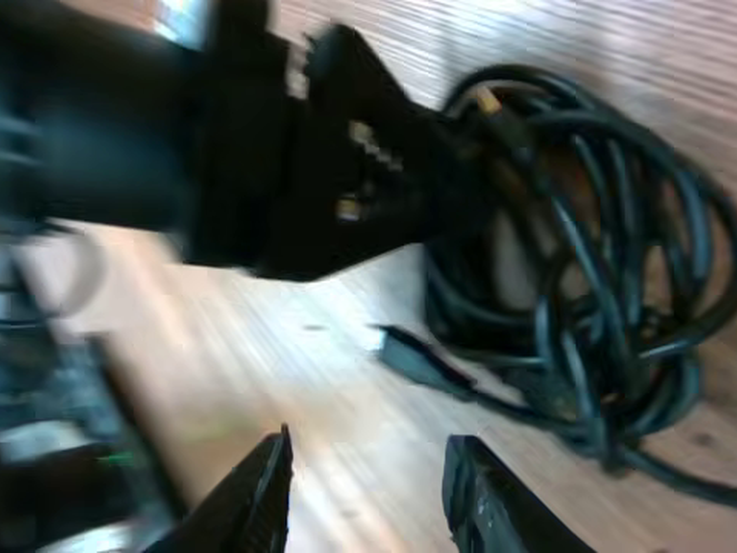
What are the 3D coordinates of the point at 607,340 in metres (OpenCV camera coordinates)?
(0.071, 0.019, 0.146)

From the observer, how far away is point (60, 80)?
114 millimetres

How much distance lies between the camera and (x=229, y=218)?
0.388 ft

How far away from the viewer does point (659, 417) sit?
14.5cm

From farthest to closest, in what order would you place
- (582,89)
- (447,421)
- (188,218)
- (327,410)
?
(327,410)
(447,421)
(582,89)
(188,218)

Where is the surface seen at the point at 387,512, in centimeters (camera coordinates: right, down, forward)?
(1.0, 11.6, 24.4)

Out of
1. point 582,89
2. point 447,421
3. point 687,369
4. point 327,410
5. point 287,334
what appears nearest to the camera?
point 687,369

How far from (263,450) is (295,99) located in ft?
0.27

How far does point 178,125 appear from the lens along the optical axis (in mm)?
124

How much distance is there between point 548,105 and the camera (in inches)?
6.72

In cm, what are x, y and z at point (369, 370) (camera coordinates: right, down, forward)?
(0.0, 4.8, 25.1)

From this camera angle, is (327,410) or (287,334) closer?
(327,410)

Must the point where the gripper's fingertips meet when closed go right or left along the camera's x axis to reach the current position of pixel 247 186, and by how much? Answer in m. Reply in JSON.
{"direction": "left", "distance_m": 0.030}

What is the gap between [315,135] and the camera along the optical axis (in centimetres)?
12.5

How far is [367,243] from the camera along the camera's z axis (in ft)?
0.47

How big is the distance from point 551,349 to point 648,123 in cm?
8.6

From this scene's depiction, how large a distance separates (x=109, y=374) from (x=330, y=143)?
39.9 centimetres

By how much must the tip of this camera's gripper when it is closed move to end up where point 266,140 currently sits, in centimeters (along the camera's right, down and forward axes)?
(-2.5, -6.7, 2.5)

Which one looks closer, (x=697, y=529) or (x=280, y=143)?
(x=280, y=143)

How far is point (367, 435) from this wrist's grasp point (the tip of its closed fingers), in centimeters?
16.4

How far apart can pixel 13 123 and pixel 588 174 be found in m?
0.16

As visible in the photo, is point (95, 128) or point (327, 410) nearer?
point (95, 128)

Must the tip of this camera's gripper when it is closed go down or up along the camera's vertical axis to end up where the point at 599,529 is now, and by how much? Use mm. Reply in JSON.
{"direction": "down", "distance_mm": 57}

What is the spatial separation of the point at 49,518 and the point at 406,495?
0.25m

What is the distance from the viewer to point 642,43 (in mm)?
169

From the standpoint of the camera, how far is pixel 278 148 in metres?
0.12

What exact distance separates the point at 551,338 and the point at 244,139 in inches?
4.19
